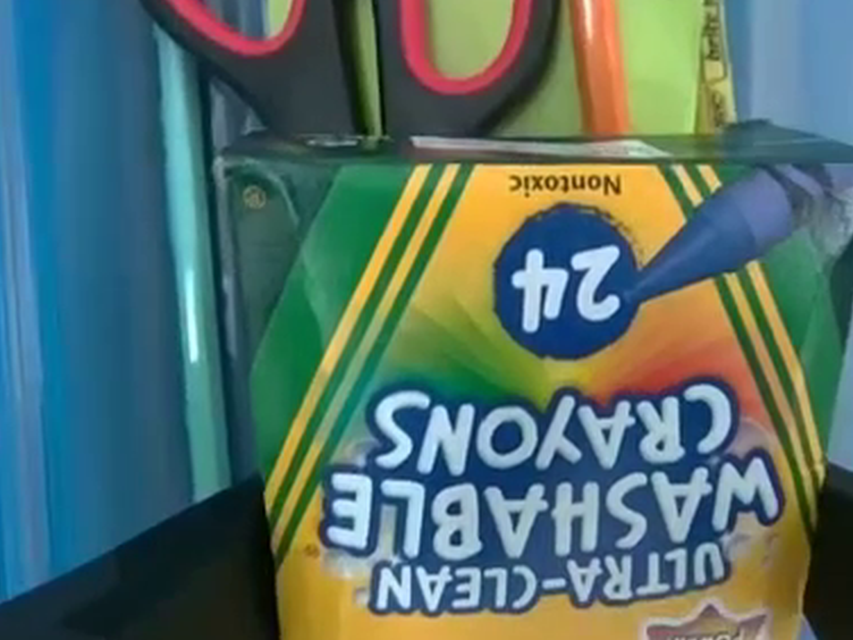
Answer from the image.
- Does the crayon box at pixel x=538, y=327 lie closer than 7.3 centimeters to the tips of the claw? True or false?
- true
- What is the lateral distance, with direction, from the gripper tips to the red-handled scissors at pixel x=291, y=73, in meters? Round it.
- It comes to 0.04 meters to the left.
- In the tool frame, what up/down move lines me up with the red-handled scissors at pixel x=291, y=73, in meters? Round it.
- Move the gripper 0.06 meters up.
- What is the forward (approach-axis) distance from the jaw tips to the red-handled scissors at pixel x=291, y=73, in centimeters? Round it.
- The red-handled scissors at pixel x=291, y=73: 4 centimeters.
